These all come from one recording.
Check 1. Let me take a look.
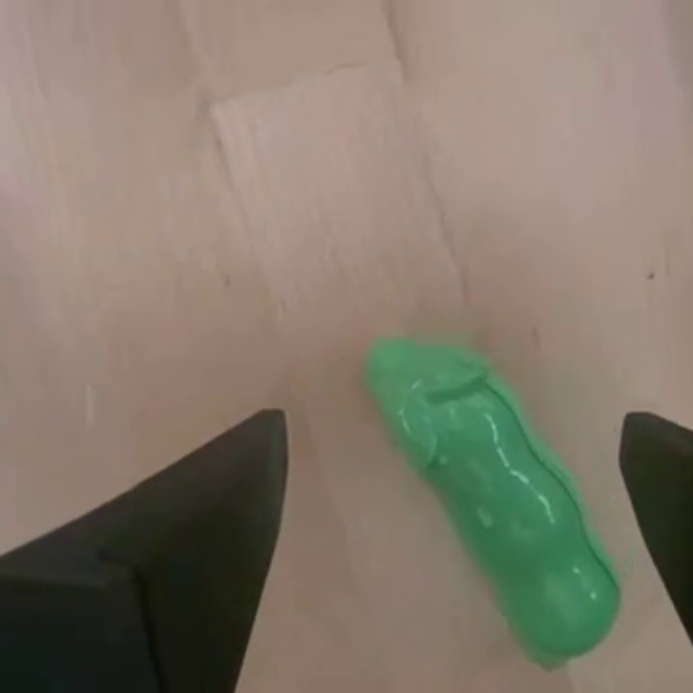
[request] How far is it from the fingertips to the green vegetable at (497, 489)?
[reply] 1.1 inches
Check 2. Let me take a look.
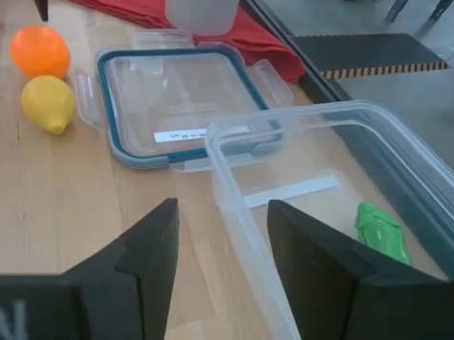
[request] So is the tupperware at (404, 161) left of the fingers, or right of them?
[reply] right
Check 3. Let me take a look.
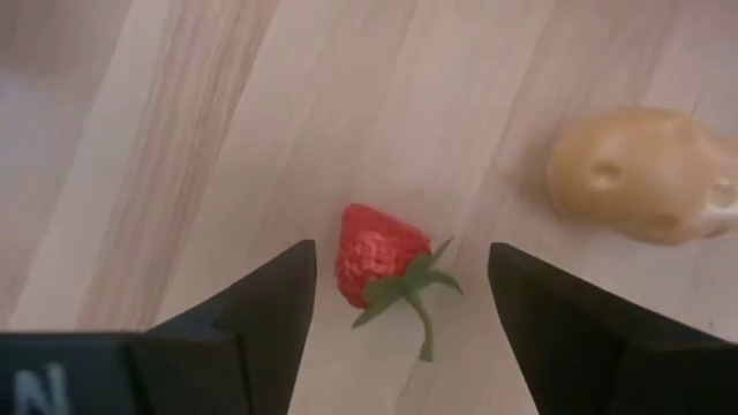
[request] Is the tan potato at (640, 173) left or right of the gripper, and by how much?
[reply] 2.8 inches to the right
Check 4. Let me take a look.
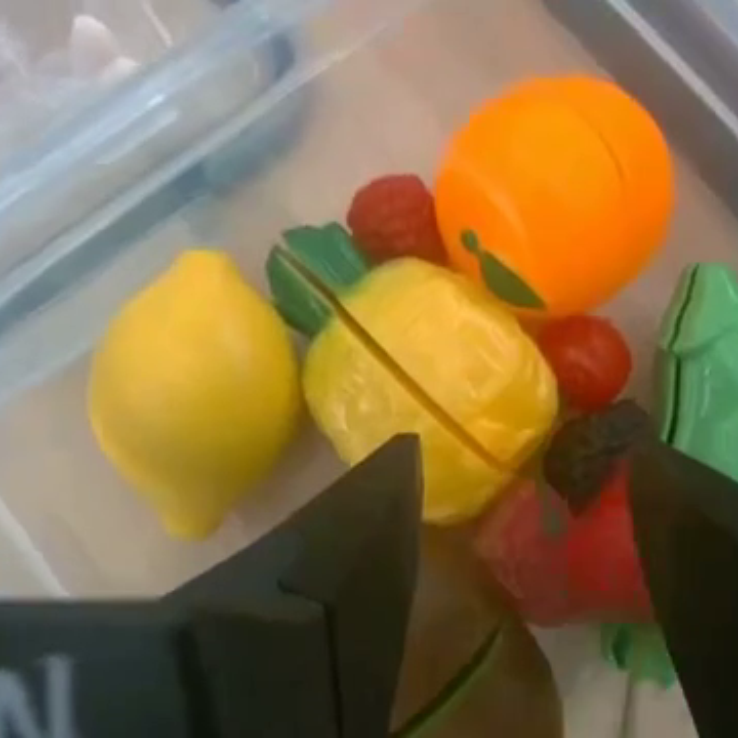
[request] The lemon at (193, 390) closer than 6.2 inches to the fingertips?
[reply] yes
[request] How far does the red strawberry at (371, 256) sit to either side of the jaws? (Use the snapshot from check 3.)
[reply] 0.4 inches to the left
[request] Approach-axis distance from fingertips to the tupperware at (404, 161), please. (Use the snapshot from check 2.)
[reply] 5.4 inches
